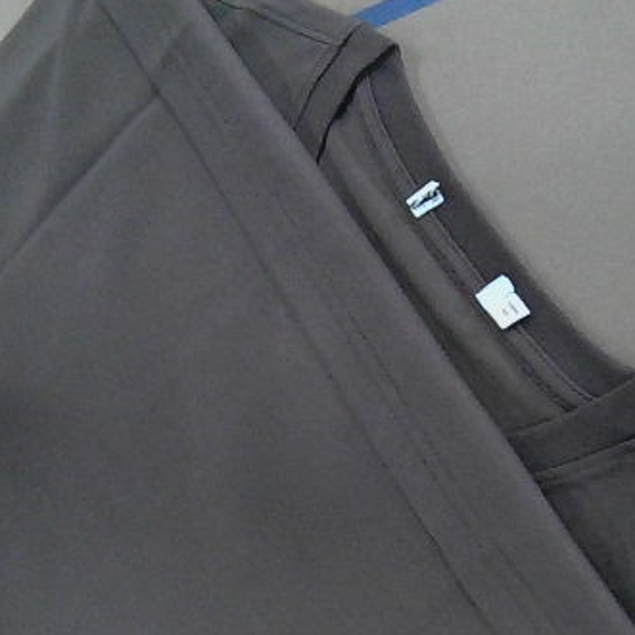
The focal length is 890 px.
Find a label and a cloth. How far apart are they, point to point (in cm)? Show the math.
Label: pixel (501, 300), depth: about 32.8 cm
Cloth: pixel (282, 564), depth: about 35.9 cm
Gap in the image plane: about 13.2 cm
Depth gap = 35.9 - 32.8 = 3.1 cm
Distance = sqrt(gap in the image plane^2 + depth gap^2) = sqrt(13.2^2 + 3.1^2) = 13.6 cm
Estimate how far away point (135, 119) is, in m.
0.402
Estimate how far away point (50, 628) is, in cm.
40.8
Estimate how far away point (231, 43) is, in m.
0.384
